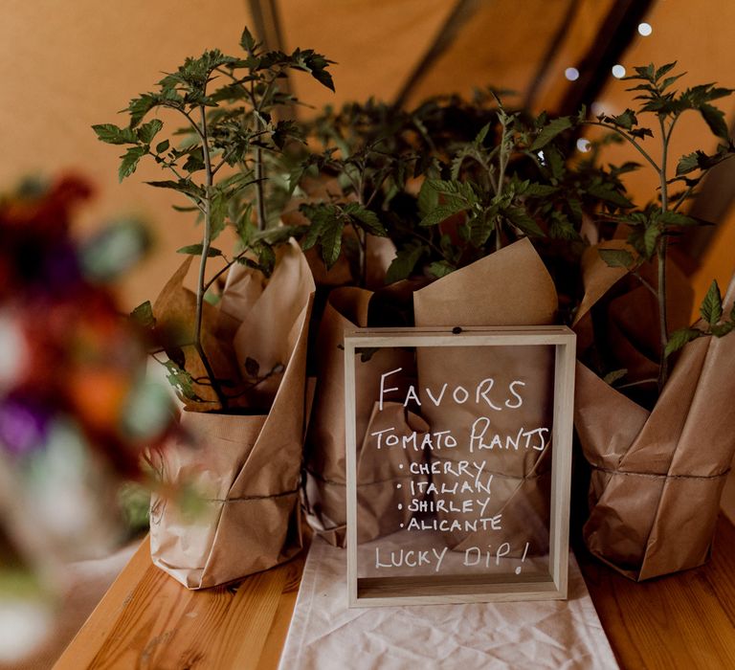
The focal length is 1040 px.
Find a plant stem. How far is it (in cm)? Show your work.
Location: (203, 266)
Opposite edges: (203, 105), (223, 407)
Span in pixels = sqrt((223 - 203)**2 + (407 - 105)**2) = 303 px
Real span ~ 24.8 cm
Distance = focal length * real span / span in pixels = 1040 * 24.8 / 303 = 85.1 cm
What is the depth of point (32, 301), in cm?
92.4
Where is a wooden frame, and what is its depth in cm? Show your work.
Location: (559, 471)
Opposite edges: (454, 601), (486, 327)
Span in pixels = sqrt((486 - 454)**2 + (601 - 327)**2) = 276 px
Real span ~ 22.8 cm
Distance = focal length * real span / span in pixels = 1040 * 22.8 / 276 = 85.9 cm
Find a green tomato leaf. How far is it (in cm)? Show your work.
Location: (712, 304)
Opposite edges: (710, 324), (715, 279)
Span in pixels = sqrt((715 - 710)**2 + (324 - 279)**2) = 45 px
Real span ~ 3.5 cm
Distance = focal length * real span / span in pixels = 1040 * 3.5 / 45 = 80.9 cm
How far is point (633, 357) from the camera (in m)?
0.922
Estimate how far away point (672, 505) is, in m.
0.866
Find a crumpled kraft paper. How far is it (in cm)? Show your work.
Location: (245, 441)
Opposite edges: (211, 585), (291, 243)
Span in pixels = sqrt((291 - 211)**2 + (585 - 243)**2) = 351 px
Real span ~ 29.6 cm
Distance = focal length * real span / span in pixels = 1040 * 29.6 / 351 = 87.7 cm
